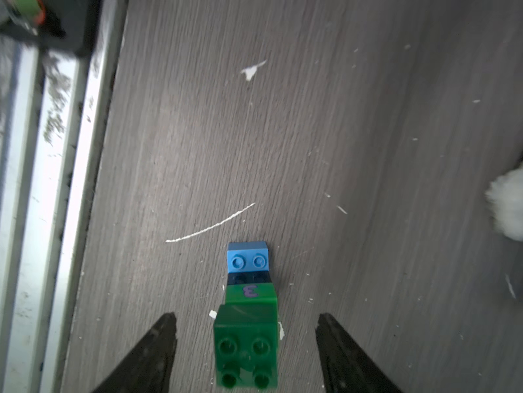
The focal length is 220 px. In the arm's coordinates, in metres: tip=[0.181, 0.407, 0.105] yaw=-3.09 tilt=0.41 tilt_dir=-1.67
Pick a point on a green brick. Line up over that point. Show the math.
Green brick: pixel (247, 346)
Going straight down, the gripper lands at: (246, 263)
Offset right in the image: about -0.001 m
Offset up in the image: about -0.019 m
Image right, in the arm's axes = (cos(yaw), sin(yaw)) = (cos(-3.09), sin(-3.09)) = (-0.999, -0.052)
Image up, in the arm's axes = (-sin(yaw), cos(yaw)) = (0.052, -0.999)
Move = offset right * image right + offset up * image up = -0.001 * (-0.999, -0.052) + (-0.019) * (0.052, -0.999) = (0.000, 0.019) m
Target = tip + move = (0.181, 0.407) + (0.000, 0.019) = (0.181, 0.426) m
Distance to move = sqrt(0.000^2 + 0.019^2) = 0.019 m
Lined up to begin with (within 0.02 m)? 0.019 < 0.02, so yes
